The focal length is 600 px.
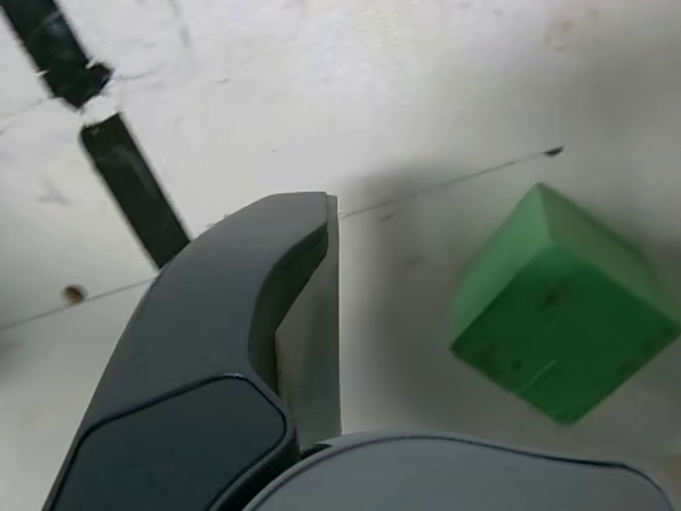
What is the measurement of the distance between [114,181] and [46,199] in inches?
1.22

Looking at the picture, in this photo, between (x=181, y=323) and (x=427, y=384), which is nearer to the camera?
(x=181, y=323)

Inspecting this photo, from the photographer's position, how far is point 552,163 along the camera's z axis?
6.51 inches

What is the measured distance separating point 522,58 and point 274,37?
2.62 inches

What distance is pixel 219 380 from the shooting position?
0.240ft

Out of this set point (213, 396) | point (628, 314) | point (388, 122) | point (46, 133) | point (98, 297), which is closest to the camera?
point (213, 396)

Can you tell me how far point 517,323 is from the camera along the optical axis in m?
0.137

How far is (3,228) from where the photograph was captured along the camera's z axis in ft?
0.718

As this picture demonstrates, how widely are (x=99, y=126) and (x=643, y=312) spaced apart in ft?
0.542

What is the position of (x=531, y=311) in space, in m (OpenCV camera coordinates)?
(0.043, 0.013, 0.135)

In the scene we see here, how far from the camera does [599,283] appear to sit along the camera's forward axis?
0.423 feet

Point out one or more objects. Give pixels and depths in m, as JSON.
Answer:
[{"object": "green cube", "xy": [566, 306], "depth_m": 0.133}]

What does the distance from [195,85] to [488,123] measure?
86 mm

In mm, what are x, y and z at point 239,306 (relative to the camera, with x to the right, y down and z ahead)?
(-15, 7, 85)

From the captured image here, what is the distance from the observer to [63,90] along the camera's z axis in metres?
0.188

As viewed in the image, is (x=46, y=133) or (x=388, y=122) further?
(x=46, y=133)

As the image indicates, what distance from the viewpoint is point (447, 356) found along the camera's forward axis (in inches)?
7.90

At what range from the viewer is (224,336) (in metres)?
0.079
